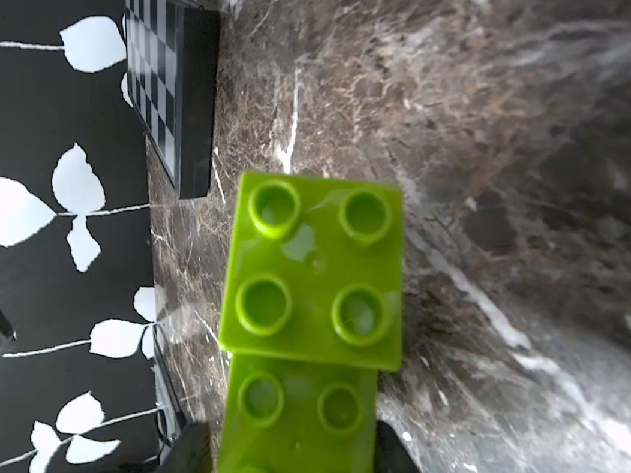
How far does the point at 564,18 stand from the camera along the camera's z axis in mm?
97

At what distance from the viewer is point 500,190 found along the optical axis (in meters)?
0.117

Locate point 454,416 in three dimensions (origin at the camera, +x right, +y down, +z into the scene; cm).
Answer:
(4.6, 5.6, 14.4)

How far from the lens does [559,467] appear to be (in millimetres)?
116

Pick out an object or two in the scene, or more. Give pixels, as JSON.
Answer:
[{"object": "black-and-grey checkered board", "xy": [159, 80]}]

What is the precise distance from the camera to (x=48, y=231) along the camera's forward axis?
0.613 m

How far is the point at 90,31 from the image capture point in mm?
565

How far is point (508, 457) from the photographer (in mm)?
128

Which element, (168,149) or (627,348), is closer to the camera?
(627,348)

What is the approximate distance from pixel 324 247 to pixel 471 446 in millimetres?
101

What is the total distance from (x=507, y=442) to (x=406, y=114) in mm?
100

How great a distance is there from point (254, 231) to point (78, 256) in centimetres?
69.1

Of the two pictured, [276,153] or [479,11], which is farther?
[276,153]

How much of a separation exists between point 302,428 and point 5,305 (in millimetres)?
729

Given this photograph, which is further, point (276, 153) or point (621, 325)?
point (276, 153)

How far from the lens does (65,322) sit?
0.666 meters

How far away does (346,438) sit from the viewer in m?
0.079

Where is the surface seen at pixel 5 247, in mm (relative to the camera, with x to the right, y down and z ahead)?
(-483, 15, 589)
